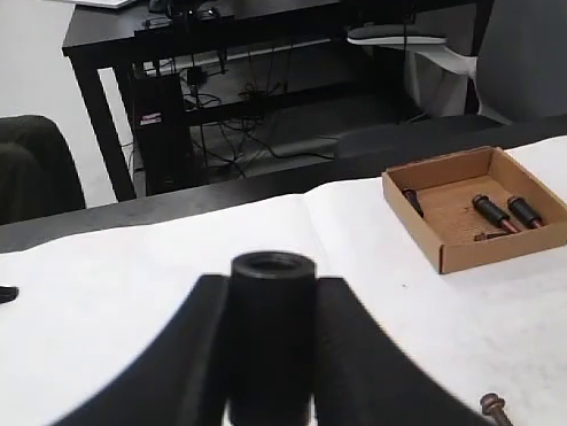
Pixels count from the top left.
Tell me: the matte black cylindrical metal sleeve at 272,368 or point 417,191, which is nearer the camera? Answer in a sentence.
Weighing the matte black cylindrical metal sleeve at 272,368 against point 417,191 for camera distance, the nearer is the matte black cylindrical metal sleeve at 272,368.
Tell me: point 80,173 or point 2,132, which is nearer the camera? Answer in a sentence.
Weighing point 80,173 against point 2,132 for camera distance, the nearer is point 2,132.
Tell me: point 72,49 or point 240,227, which is nearer the camera? Answer in a sentence.
Weighing point 72,49 against point 240,227 for camera distance, the nearer is point 240,227.
Tell me: point 253,161 or point 541,57, which is nearer the camera? Answer in a sentence.
Weighing point 253,161 against point 541,57 for camera distance, the nearer is point 541,57.
